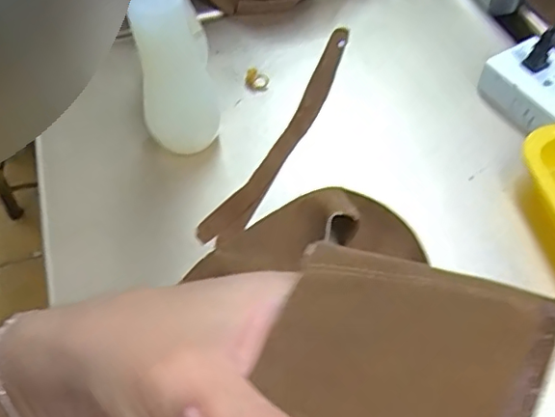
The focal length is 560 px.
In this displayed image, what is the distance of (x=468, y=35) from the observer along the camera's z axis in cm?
62.8

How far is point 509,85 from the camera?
54.5 centimetres

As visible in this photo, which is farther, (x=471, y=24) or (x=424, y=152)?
(x=471, y=24)

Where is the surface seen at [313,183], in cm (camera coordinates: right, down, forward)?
(3.4, -2.3, 51.8)

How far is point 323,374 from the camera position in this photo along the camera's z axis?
15.7 centimetres

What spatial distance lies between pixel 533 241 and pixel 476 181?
7.5cm

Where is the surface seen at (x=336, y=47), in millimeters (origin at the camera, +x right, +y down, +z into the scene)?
(68, -183, 634)

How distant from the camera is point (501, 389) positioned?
15.5 cm

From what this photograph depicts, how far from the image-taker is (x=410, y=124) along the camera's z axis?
559 mm

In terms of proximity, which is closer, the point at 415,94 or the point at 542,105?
the point at 542,105

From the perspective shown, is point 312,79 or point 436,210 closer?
point 436,210

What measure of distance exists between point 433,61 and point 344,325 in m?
0.511

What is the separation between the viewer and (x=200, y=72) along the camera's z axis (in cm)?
49.5

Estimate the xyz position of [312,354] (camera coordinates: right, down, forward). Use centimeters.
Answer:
(1.0, 4.2, 15.9)

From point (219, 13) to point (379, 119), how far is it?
0.895 ft

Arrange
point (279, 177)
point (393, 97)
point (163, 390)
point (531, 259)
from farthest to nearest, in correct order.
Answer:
1. point (393, 97)
2. point (279, 177)
3. point (531, 259)
4. point (163, 390)

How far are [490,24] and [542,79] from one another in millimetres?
135

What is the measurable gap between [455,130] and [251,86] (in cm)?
21.6

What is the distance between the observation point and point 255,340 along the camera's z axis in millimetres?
160

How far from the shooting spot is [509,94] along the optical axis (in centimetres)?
54.6

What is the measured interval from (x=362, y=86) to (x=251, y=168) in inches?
6.29

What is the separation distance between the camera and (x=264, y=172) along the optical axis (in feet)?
1.739

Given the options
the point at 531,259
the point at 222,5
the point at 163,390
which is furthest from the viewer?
the point at 222,5
